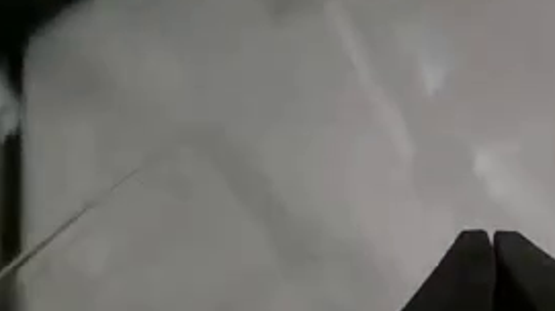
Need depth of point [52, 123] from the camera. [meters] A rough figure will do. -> Maybe 0.59m.
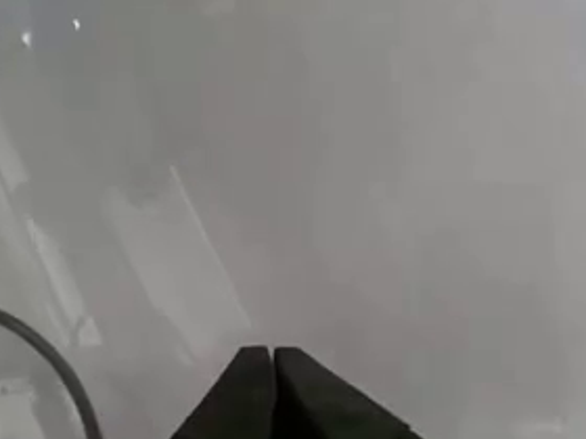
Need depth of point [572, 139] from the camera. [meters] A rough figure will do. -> Maybe 0.24m.
